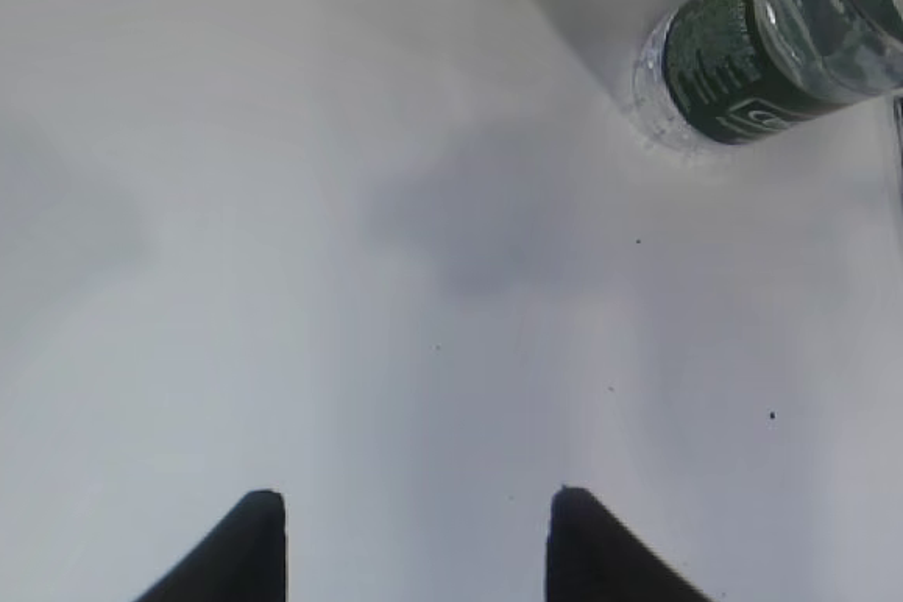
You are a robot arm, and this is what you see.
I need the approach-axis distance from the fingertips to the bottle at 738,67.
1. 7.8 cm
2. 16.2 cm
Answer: 2
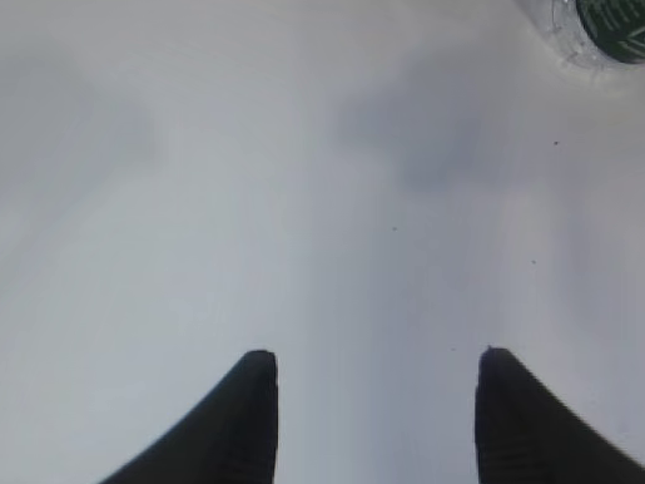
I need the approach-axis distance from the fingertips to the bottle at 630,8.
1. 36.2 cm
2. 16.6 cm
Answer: 2
